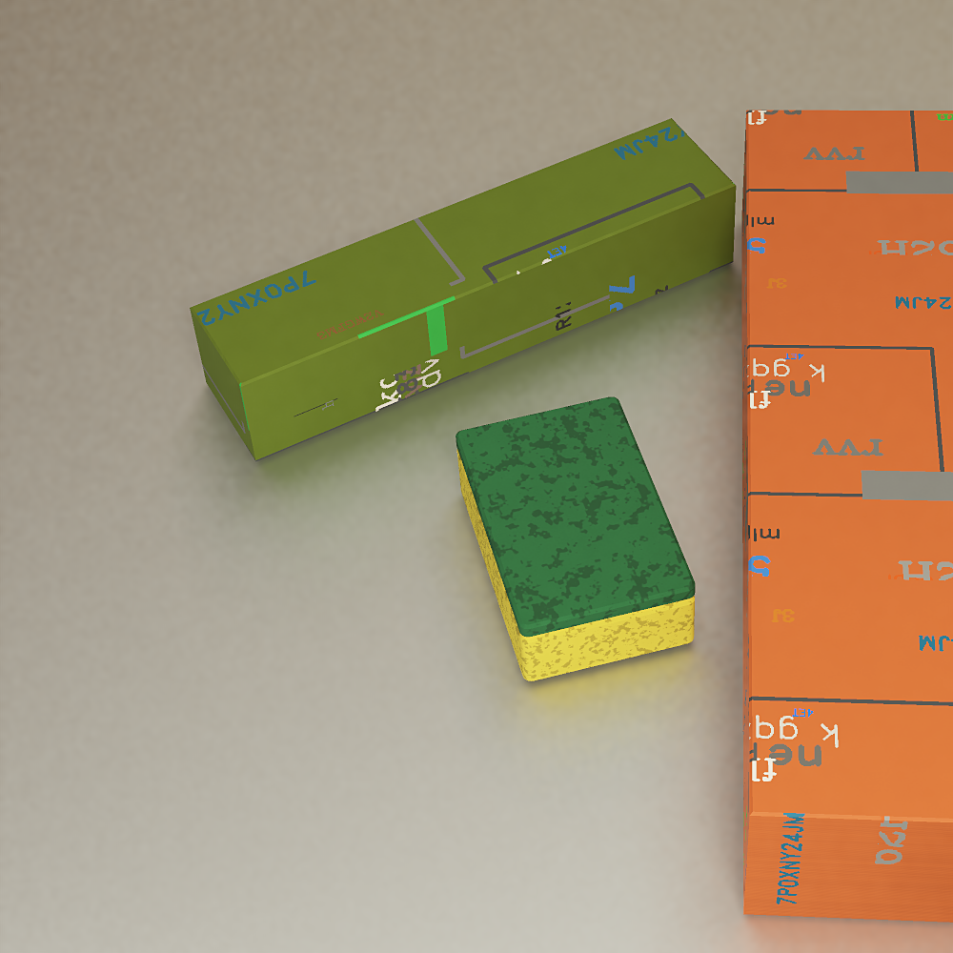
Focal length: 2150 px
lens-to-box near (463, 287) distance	75.5 cm
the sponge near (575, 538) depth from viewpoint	68.8 cm
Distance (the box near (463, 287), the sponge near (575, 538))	11.5 cm
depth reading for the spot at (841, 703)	61.0 cm
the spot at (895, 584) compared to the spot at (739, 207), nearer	the spot at (895, 584)
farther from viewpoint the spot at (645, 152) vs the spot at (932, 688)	the spot at (645, 152)
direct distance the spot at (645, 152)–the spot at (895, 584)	22.9 cm
